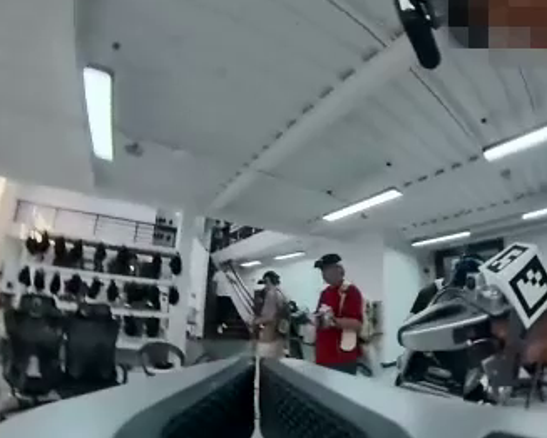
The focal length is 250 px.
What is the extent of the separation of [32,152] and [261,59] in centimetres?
319.5

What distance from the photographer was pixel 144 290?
291.0cm

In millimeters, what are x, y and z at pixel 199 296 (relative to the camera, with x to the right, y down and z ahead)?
(-1615, 1716, 5237)

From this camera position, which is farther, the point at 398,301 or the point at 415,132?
the point at 398,301

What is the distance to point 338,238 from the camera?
5.408 meters

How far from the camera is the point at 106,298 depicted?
2.614 meters

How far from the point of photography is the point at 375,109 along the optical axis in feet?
7.137

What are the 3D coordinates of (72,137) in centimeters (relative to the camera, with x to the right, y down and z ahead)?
(-227.0, -97.6, 234.1)

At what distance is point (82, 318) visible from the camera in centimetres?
186.3

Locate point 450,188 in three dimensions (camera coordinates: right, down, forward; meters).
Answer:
(2.655, -0.492, 3.412)

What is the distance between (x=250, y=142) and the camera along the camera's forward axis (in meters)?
2.743

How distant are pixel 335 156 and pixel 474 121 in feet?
4.984

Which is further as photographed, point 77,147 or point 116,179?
point 116,179

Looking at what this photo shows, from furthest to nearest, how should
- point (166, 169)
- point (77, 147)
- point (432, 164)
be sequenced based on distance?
point (166, 169), point (432, 164), point (77, 147)

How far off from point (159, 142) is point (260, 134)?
3.787 ft

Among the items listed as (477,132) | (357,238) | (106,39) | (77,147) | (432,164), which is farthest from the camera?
(357,238)

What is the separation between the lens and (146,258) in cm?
309.1

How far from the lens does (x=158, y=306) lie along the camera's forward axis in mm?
2941

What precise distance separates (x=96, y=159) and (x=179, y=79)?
1.921 m

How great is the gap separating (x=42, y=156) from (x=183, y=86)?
2.426 m

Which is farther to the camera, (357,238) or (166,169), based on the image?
(357,238)

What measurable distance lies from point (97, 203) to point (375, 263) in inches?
336.48

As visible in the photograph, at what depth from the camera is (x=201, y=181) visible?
3.617 meters
